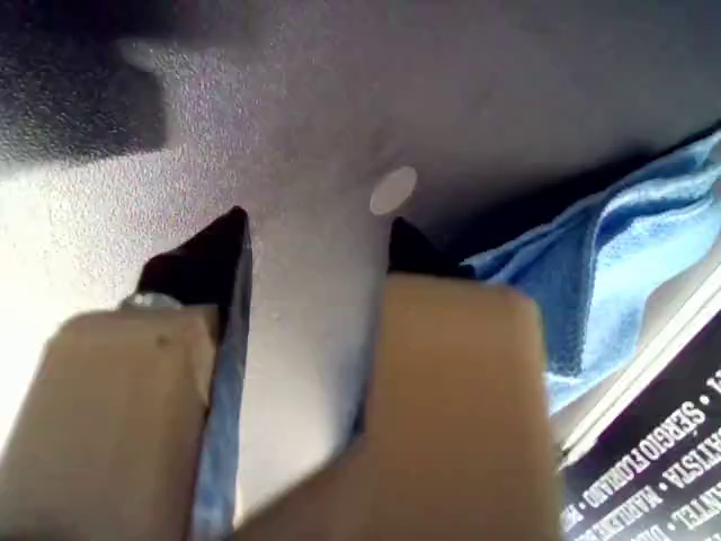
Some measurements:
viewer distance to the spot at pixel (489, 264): 6.2 in
